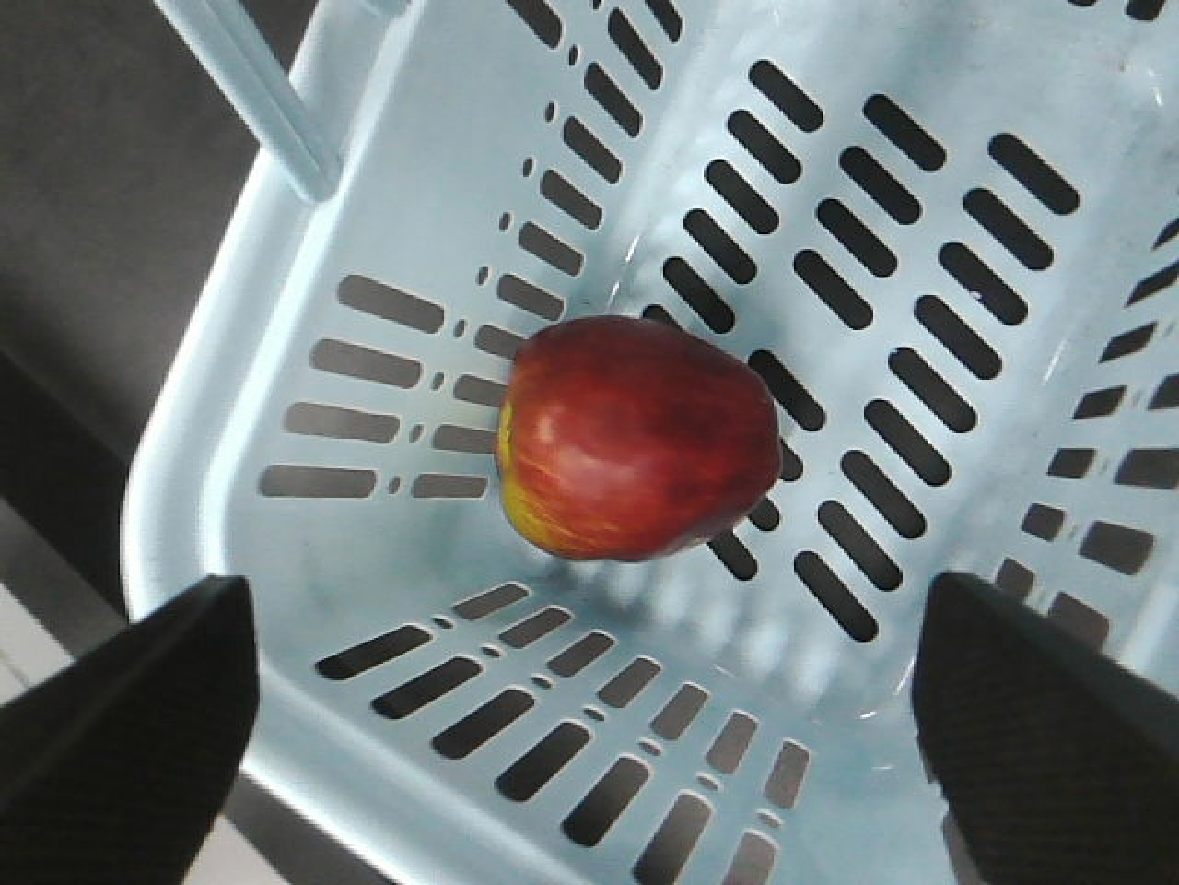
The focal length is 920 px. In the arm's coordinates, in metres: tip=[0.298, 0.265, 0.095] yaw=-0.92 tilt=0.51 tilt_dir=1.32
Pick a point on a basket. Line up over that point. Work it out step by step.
Basket: pixel (907, 203)
Where the gripper would land: (760, 520)
Error right in the picture ≈ 0.045 m
Error up in the picture ≈ 0.107 m
Picture right, in the arm's axes = (cos(yaw), sin(yaw)) = (cos(-0.92), sin(-0.92)) = (0.606, -0.796)
Picture up, in the arm's axes = (-sin(yaw), cos(yaw)) = (0.796, 0.606)
Move = error right · picture right + error up · picture up = 0.045 · (0.606, -0.796) + 0.107 · (0.796, 0.606) = (0.112, 0.029) m
New position = tip + move = (0.298, 0.265) + (0.112, 0.029) = (0.410, 0.294) m
Distance to move = √(0.112² + 0.029²) = 0.116 m
Lined up already (within 0.02 m)? 0.116 ≥ 0.02, so no
